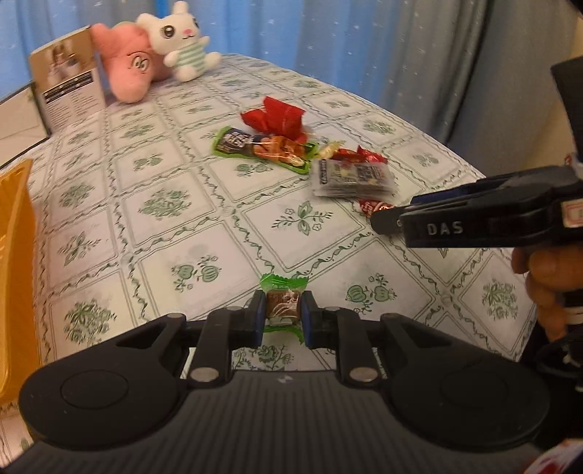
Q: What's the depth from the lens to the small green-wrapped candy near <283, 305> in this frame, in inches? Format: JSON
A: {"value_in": 5.7}
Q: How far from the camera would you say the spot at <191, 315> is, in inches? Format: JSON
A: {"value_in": 6.9}
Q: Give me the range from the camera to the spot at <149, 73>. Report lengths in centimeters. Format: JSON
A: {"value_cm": 43.3}
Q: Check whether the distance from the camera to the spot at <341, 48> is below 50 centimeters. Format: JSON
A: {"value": false}
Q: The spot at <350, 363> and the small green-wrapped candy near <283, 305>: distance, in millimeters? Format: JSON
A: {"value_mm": 82}
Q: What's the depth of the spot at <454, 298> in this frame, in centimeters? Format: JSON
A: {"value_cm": 18.6}
